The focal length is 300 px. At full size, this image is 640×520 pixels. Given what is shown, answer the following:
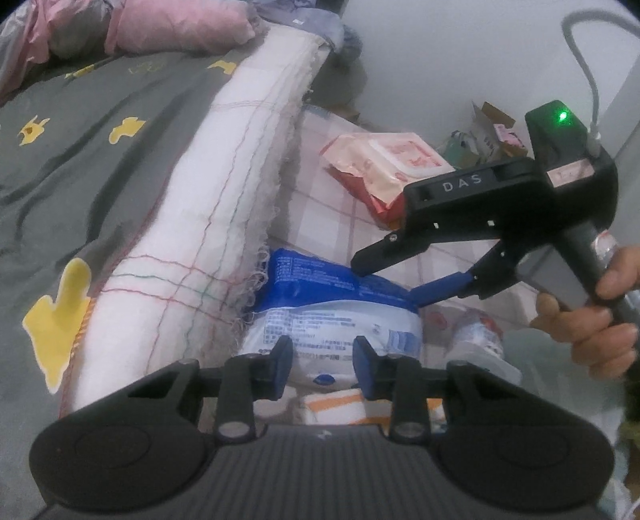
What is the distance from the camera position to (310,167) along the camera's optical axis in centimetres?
34.7

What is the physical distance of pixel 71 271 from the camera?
0.12 metres

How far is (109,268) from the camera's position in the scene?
13.7cm

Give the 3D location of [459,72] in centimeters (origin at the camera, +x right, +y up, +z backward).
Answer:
(81.3, 118.1, -134.6)

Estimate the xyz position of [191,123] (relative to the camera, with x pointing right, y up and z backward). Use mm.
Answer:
(-131, 147, -250)

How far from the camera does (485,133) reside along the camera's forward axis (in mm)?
1450

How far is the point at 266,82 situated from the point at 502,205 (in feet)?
1.27

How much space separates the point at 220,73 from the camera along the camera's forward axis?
37.4cm

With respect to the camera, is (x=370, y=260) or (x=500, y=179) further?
(x=370, y=260)

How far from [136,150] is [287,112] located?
19.0 centimetres

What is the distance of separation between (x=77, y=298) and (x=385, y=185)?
29.4cm

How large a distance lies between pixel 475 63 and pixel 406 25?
47.2 centimetres

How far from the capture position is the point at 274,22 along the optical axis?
0.90 metres

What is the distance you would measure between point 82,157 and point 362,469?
32.4 cm

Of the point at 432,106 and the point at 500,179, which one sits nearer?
the point at 500,179

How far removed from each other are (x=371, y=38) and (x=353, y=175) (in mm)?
1547

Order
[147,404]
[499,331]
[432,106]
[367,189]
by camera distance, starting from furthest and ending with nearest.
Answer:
[432,106] → [367,189] → [499,331] → [147,404]

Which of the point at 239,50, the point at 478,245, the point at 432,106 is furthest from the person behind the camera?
the point at 432,106

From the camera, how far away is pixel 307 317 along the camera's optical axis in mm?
181

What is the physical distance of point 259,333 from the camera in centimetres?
17.3

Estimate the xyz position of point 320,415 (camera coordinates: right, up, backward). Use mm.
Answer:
(-2, -74, -140)

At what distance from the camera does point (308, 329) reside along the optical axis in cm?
17.7

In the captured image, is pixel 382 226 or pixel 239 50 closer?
pixel 382 226
